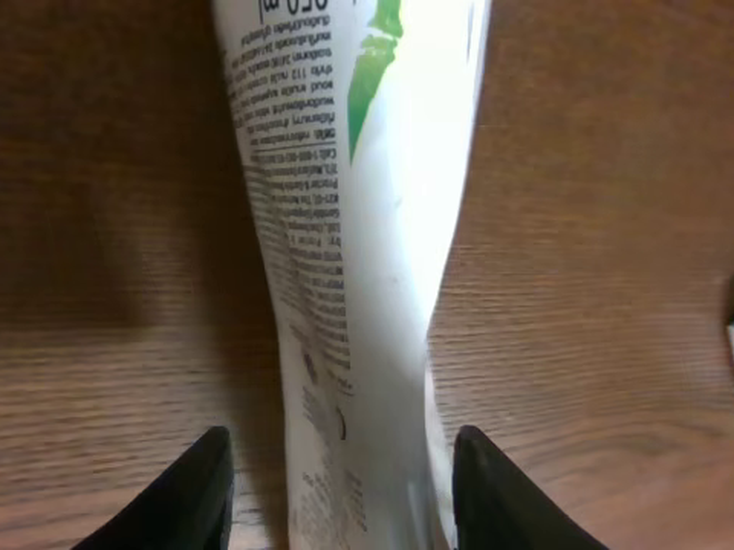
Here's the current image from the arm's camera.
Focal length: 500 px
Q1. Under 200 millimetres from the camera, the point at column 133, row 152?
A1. Yes.

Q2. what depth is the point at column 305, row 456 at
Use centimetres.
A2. 12 centimetres.

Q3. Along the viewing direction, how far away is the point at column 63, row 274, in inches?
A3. 4 inches.

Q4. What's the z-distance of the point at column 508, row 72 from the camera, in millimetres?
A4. 137 millimetres.

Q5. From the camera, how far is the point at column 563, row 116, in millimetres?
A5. 151 millimetres.

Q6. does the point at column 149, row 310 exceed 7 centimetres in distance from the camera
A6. Yes.

